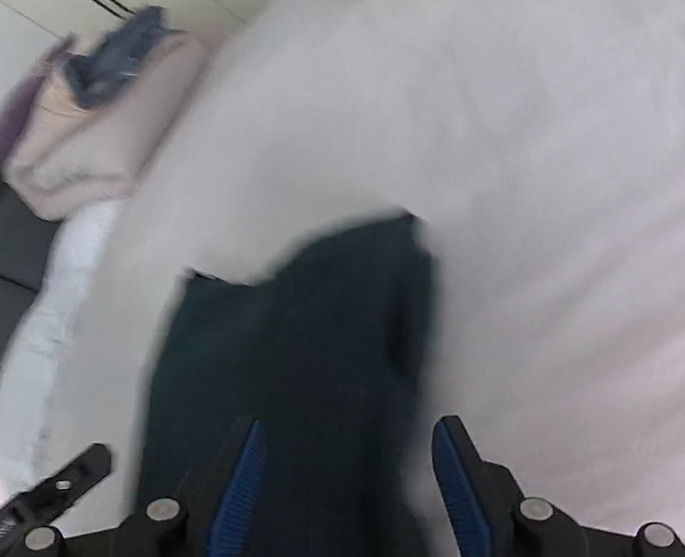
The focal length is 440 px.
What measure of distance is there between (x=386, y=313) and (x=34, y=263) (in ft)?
5.021

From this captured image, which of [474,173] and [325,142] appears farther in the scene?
[325,142]

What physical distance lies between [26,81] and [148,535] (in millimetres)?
1429

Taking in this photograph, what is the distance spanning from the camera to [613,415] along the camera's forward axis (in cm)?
13.0

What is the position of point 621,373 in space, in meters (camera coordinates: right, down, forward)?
(0.102, 0.033, 0.135)

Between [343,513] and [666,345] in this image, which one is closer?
[666,345]

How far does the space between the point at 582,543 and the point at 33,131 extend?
1.492 metres

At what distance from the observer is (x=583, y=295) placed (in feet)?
0.527

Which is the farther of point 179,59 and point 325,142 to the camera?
point 179,59

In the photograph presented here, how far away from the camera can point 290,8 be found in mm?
903

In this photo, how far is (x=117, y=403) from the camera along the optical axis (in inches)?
19.29

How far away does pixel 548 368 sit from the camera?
158 mm

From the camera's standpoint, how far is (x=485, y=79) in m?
0.273

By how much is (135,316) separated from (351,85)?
416 mm

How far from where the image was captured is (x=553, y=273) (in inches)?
6.93

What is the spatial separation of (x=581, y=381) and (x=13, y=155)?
1625mm

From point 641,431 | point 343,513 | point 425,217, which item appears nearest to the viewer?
point 641,431

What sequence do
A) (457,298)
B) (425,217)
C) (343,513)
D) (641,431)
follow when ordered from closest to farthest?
(641,431) < (343,513) < (457,298) < (425,217)

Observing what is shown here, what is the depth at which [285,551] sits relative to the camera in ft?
0.569

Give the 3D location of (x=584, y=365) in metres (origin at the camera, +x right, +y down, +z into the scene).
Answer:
(0.093, 0.032, 0.148)

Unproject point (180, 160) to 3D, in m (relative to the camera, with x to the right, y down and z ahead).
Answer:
(-0.327, -0.242, 0.826)

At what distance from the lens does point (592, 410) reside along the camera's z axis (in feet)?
0.450

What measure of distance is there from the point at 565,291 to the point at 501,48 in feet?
0.683
